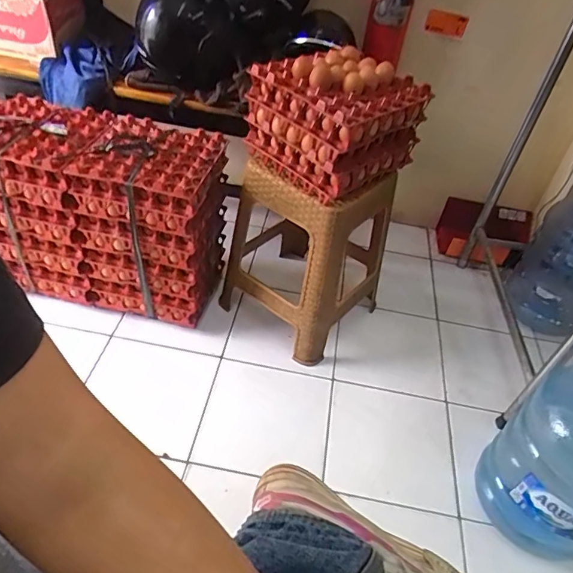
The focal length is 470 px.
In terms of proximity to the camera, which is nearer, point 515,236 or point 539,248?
point 539,248

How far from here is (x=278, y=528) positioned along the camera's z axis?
432 mm

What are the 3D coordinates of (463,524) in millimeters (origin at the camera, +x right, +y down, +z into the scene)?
(387, 521, 1009)

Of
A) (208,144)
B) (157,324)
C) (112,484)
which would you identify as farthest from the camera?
(157,324)

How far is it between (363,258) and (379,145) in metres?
0.46

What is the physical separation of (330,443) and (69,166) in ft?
2.96

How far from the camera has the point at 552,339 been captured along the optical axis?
1.41m

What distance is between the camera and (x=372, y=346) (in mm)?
1353

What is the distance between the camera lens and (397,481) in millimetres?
1092

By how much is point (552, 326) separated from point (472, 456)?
0.53 meters

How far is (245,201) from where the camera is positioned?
127.2 cm

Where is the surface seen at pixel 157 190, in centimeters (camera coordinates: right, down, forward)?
(-28.2, -20.9, 103.4)

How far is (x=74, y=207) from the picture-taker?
3.686ft

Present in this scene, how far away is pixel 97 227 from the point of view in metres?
1.15

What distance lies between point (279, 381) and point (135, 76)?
964 millimetres

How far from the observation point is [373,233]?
1338 millimetres

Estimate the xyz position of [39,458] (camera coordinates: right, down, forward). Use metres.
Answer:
(-0.126, 0.088, 0.235)

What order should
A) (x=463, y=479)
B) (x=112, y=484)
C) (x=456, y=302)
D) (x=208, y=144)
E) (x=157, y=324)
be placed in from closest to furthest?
1. (x=112, y=484)
2. (x=463, y=479)
3. (x=208, y=144)
4. (x=157, y=324)
5. (x=456, y=302)

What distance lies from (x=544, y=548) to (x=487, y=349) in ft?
1.91

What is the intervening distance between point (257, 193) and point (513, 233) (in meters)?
1.04

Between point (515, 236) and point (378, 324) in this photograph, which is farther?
point (515, 236)

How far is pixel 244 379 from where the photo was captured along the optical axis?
126.9cm

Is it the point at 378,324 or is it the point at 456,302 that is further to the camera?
the point at 456,302
